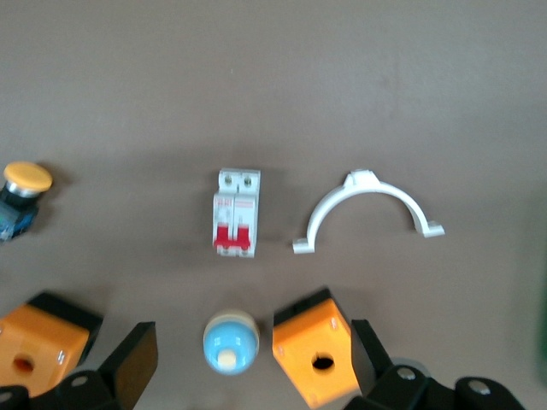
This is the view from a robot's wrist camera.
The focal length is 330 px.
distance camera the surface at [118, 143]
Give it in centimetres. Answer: 33.7
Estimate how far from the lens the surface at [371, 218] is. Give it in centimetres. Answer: 35.0
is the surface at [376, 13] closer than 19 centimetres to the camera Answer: No.
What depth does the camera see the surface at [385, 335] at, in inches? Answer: 15.1
